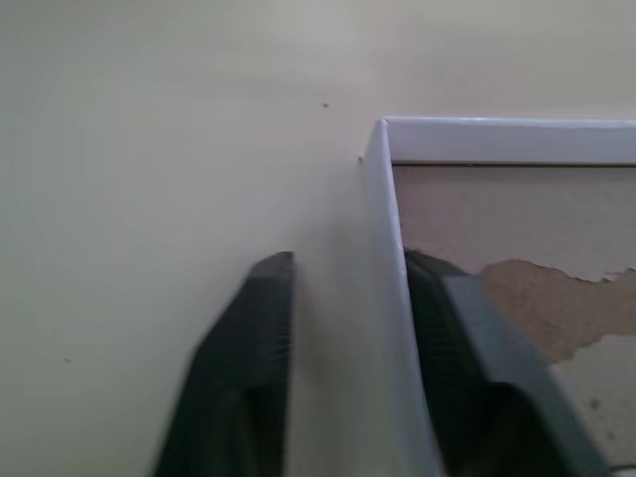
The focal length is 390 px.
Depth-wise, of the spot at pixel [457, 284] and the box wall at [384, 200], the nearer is the spot at pixel [457, 284].
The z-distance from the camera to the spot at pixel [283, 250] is 0.111 m.
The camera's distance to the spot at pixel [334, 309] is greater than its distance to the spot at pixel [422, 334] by 0.028 m.
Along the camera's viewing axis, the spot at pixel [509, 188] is 0.117 m out.
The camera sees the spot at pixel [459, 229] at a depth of 0.110 m.
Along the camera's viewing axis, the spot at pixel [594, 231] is 0.115 m out.
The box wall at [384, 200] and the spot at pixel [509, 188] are 0.048 m apart.
